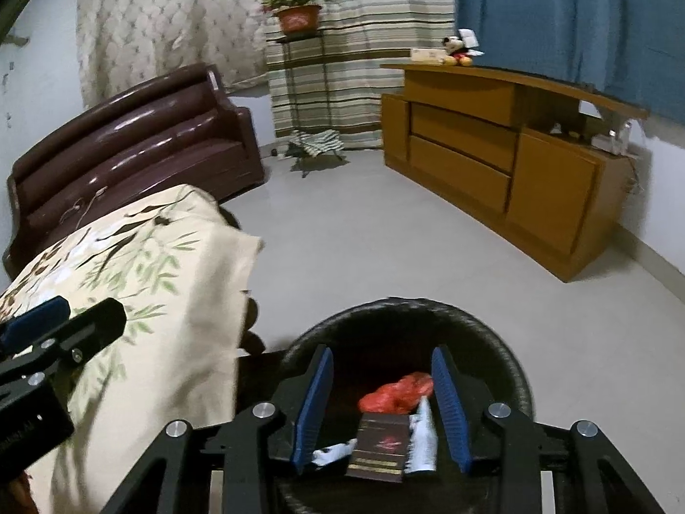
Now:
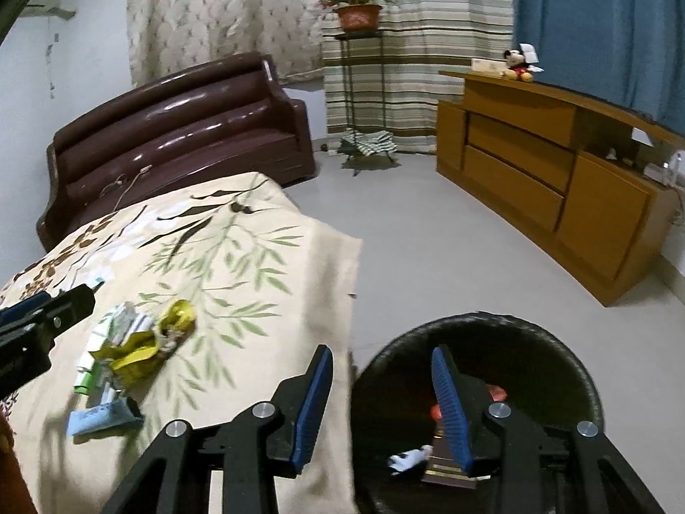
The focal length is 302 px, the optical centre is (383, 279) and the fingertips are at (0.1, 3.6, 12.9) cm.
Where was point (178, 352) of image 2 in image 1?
[94, 355]
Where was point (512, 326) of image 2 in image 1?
[424, 309]
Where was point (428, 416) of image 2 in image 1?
[355, 409]
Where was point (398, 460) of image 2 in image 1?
[320, 455]
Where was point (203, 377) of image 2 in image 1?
[107, 374]
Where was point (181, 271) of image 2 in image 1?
[105, 285]
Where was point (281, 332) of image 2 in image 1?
[164, 329]
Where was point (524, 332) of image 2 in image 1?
[437, 314]
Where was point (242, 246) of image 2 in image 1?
[151, 256]
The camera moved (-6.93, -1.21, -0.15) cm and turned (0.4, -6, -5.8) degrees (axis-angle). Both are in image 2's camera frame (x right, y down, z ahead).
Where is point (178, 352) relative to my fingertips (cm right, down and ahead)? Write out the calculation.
Same point in image 1: (94, 355)
Lens distortion: too large to triangulate
Depth by eye ≈ 16.5 cm
Right of the camera ≈ -13.8 cm
Down from the camera ≈ 4.9 cm
From the fingertips = (right, down, depth) − fingertips = (-13.8, 4.9, 16.5) − (0.1, 3.6, 12.9) = (-13.9, 1.3, 3.6) cm
Would the fingertips close on that exact spot? no
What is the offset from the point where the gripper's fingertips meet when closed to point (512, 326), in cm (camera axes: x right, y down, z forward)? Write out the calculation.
Same point in image 1: (424, 309)
Lens distortion: too large to triangulate
Depth by eye ≈ 30.5 cm
Right of the camera ≈ 14.1 cm
Down from the camera ≈ 5.2 cm
From the fingertips = (right, down, depth) − fingertips = (14.1, 5.2, 30.5) − (0.1, 3.6, 12.9) = (14.0, 1.6, 17.6) cm
Would the fingertips close on that exact spot? no
